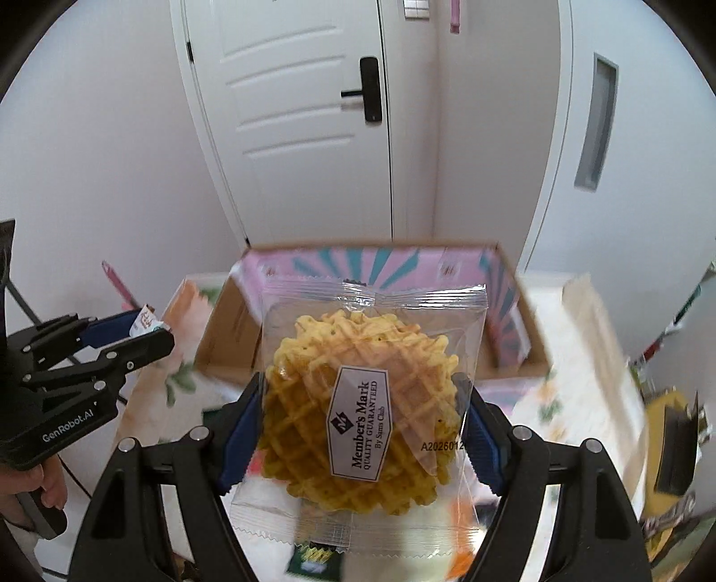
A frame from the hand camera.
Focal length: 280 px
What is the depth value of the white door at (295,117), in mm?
about 873 mm
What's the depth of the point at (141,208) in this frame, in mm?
about 684 mm
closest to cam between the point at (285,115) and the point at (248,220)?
the point at (285,115)
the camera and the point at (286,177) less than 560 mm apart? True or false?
false
